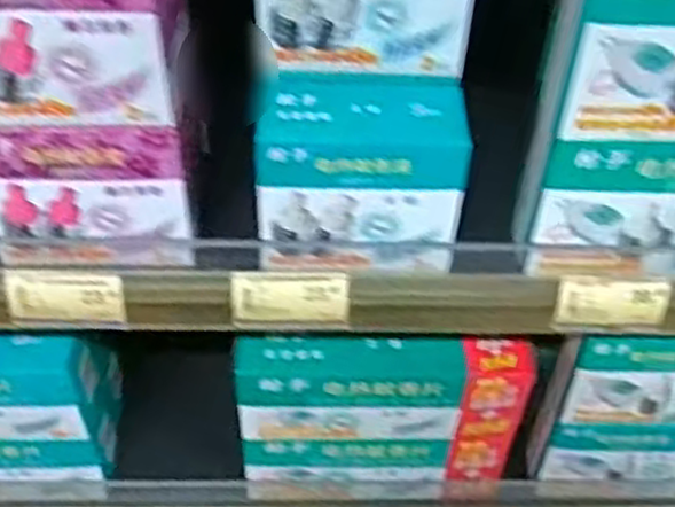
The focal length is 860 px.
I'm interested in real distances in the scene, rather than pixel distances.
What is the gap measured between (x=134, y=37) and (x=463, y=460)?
1.419 feet

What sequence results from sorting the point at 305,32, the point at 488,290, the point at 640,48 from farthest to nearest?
the point at 488,290, the point at 305,32, the point at 640,48

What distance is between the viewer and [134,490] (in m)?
0.724

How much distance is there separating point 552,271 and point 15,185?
31.1cm

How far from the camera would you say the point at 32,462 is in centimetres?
67.7

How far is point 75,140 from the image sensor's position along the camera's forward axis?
0.447 metres

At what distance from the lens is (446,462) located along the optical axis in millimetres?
681

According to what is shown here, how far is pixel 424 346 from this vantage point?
1.981ft

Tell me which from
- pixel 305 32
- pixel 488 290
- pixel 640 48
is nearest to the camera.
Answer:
pixel 640 48

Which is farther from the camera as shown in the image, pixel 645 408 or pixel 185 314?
pixel 645 408

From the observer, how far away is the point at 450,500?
72.4cm

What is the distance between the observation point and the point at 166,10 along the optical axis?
423 mm

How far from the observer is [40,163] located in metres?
0.457

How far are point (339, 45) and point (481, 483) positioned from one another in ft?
1.331

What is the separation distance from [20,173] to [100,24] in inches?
4.29

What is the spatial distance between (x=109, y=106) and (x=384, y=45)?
15.0cm

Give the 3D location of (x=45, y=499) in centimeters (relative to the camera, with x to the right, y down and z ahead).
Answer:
(-23.8, 20.1, 69.9)

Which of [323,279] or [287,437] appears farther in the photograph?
[287,437]

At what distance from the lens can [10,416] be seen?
2.037 feet

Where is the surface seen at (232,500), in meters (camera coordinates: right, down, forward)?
(-0.088, 0.206, 0.712)

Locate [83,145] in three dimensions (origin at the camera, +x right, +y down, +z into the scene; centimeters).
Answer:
(-13.2, -5.6, 45.0)

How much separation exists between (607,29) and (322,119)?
0.149 m
